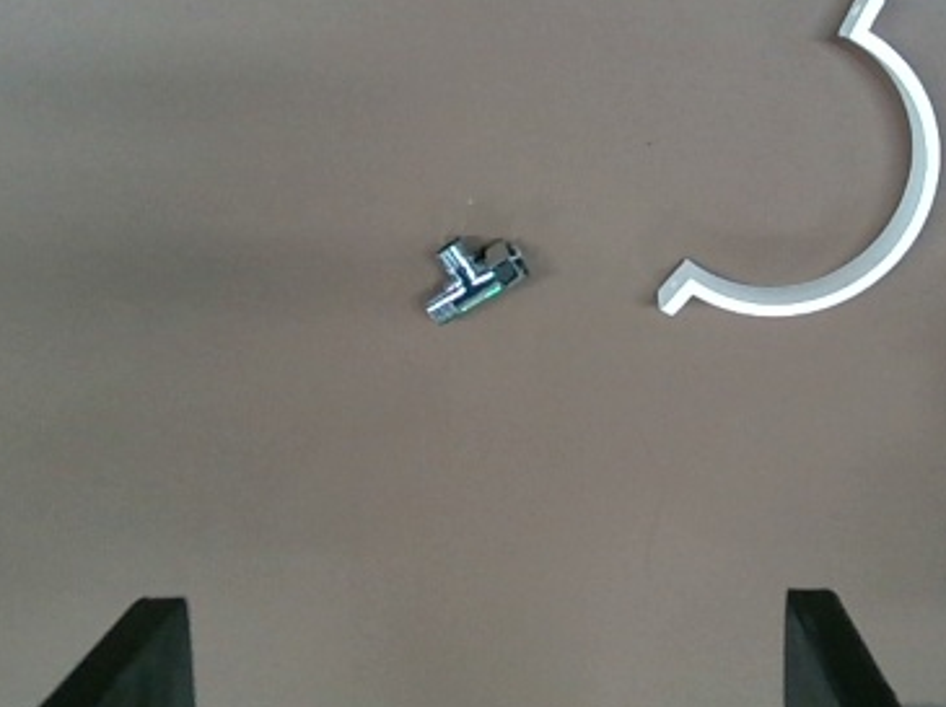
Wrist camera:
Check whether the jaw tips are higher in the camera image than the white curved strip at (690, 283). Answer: Nope
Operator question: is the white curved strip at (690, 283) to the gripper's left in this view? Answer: Nope
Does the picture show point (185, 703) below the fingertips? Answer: Yep
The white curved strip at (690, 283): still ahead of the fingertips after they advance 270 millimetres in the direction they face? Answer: Yep
